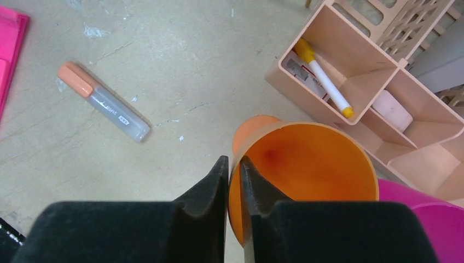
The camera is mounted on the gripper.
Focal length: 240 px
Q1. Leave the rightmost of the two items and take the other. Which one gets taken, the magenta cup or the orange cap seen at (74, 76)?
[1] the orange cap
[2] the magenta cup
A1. [1] the orange cap

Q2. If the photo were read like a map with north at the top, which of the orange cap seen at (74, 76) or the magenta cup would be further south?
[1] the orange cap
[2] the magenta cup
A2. [2] the magenta cup

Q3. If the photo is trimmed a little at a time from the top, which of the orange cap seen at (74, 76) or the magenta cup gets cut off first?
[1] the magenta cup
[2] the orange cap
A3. [2] the orange cap

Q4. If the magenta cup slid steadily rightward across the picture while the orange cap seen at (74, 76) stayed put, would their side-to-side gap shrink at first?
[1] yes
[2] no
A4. [2] no

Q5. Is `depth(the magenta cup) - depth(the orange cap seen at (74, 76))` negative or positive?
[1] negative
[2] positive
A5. [1] negative

